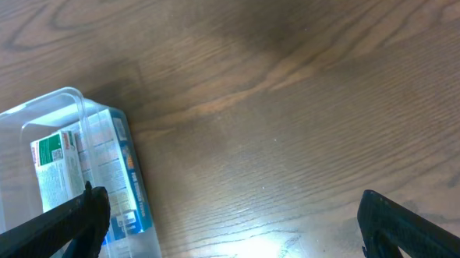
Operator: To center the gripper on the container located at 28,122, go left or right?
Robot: left
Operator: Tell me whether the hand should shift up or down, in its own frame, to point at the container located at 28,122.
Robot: down
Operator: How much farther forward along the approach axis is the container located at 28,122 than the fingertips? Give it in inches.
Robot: approximately 8.4 inches
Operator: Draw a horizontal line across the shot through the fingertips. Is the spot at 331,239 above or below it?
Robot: below
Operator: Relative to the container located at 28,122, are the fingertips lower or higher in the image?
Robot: lower
